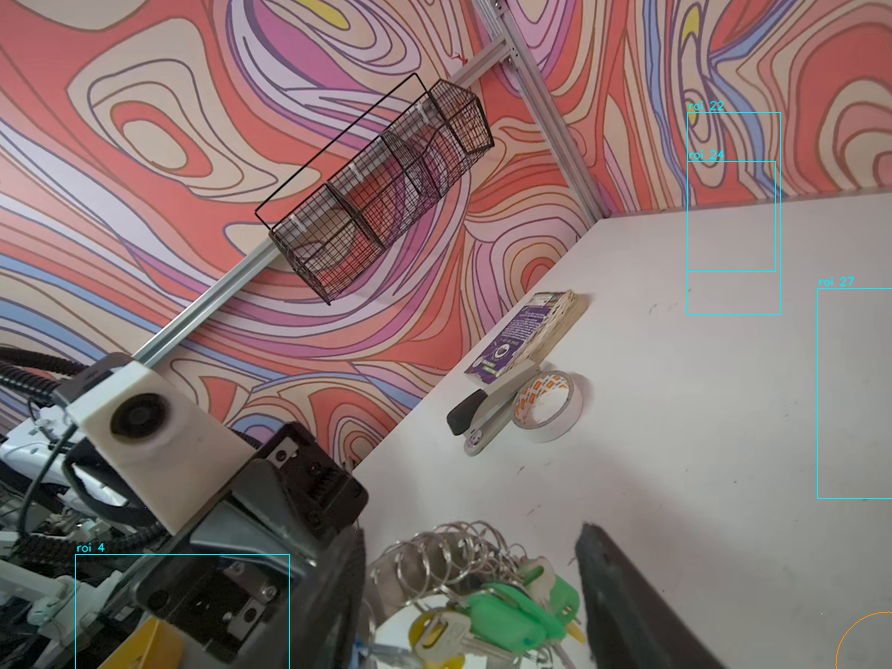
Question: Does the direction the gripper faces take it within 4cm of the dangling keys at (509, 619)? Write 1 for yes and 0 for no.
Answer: 0

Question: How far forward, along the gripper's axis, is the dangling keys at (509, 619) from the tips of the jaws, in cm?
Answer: 2.8cm.

